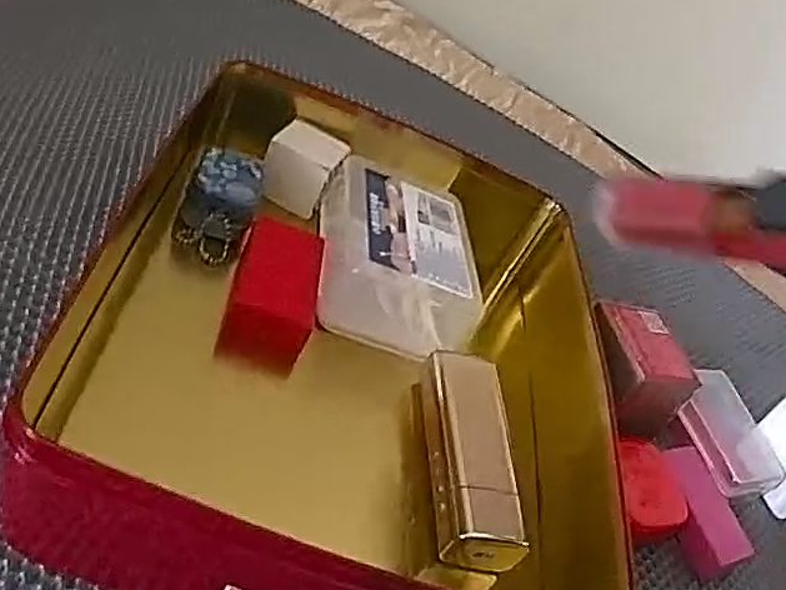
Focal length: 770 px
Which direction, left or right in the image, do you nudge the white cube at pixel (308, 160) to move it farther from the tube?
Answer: left
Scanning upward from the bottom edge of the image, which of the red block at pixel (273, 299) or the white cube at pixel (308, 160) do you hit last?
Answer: the white cube
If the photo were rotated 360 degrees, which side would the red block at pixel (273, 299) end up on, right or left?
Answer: left
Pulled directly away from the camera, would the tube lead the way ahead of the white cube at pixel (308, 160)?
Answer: no
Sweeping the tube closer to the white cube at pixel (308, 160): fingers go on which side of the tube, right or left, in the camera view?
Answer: right
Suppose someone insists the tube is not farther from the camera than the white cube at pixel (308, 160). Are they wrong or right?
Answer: right
